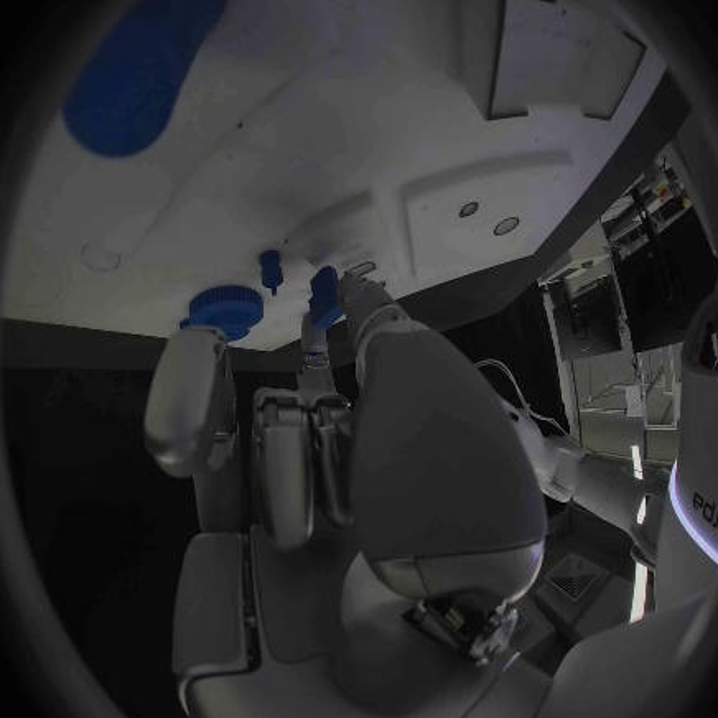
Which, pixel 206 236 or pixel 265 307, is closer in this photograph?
pixel 206 236

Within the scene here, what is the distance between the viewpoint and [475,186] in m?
0.101

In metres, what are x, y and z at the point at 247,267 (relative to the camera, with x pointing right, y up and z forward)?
(-0.074, 0.049, 0.133)

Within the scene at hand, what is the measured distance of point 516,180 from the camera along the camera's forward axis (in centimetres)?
9.6

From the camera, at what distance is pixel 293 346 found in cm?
35.6

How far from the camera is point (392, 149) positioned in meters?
0.083

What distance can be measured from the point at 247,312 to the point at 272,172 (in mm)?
103

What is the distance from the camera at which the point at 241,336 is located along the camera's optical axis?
6.96 inches

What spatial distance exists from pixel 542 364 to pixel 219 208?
1.614m

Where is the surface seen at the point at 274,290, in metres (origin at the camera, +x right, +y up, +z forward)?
(-0.053, 0.035, 0.132)

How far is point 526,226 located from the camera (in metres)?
0.144

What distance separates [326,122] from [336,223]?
0.047m

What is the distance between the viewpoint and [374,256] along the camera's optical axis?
152 millimetres

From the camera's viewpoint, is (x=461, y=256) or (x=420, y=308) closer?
(x=461, y=256)

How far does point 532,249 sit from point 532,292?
1.406 metres

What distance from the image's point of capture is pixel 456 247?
0.166m
